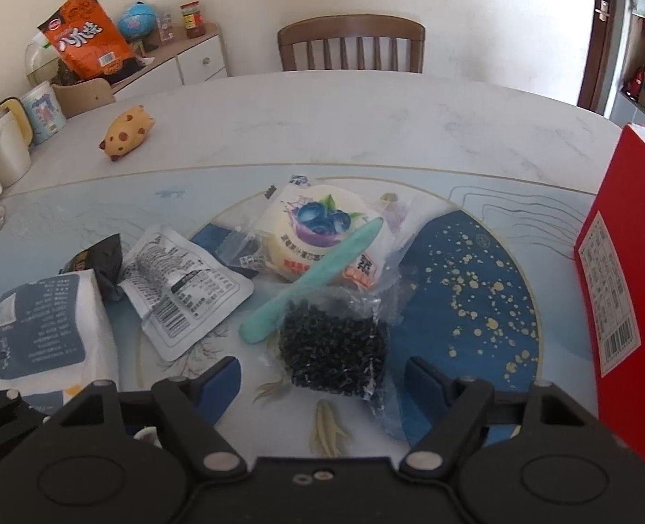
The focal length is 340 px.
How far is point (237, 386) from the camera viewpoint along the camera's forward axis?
0.12 metres

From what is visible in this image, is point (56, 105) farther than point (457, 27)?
No

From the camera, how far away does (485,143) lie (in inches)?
12.28

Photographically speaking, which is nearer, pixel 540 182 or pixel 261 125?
pixel 540 182

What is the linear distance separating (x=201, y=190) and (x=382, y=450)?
252 millimetres

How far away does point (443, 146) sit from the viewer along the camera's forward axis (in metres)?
0.31

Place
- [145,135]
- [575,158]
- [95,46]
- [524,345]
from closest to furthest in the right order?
[524,345] → [575,158] → [145,135] → [95,46]

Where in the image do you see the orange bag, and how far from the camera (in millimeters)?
(87, 36), 498 millimeters

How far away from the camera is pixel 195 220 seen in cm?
26.1

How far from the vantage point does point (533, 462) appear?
0.152ft

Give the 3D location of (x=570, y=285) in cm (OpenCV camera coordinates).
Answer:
(16.7, 1.3, 18.7)

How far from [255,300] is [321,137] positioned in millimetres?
202

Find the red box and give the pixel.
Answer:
[628,290]

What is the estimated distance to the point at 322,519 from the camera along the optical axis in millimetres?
40

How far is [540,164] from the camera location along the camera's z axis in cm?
28.6

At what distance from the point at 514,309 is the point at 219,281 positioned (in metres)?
0.18

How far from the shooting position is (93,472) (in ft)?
0.14

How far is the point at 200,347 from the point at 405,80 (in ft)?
1.49

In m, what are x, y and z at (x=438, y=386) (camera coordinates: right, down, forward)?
(0.038, 0.041, 0.103)
